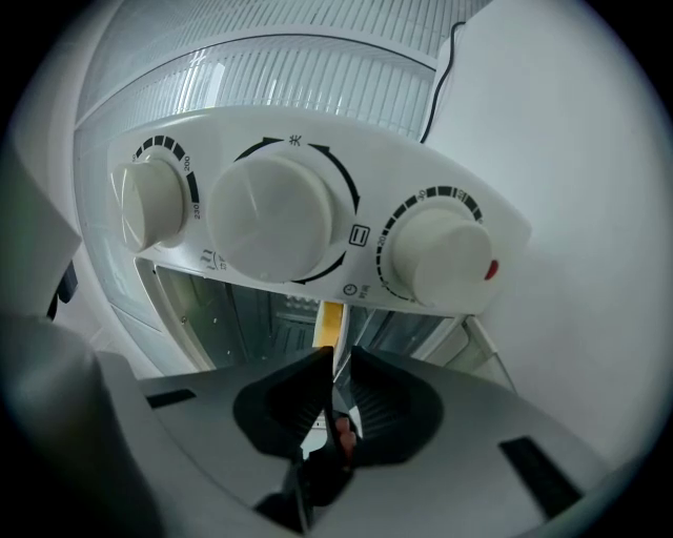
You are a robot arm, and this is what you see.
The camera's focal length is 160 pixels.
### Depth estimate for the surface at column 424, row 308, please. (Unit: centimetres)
Around 8.1 cm.

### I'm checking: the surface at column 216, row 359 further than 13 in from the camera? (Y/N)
N.

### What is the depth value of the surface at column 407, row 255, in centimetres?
Approximately 5.3 cm.

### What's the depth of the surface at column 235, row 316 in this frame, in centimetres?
Roughly 18.4 cm.

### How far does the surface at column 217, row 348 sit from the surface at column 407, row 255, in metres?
Roughly 0.222 m in a straight line.

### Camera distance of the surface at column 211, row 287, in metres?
0.133 m or so.

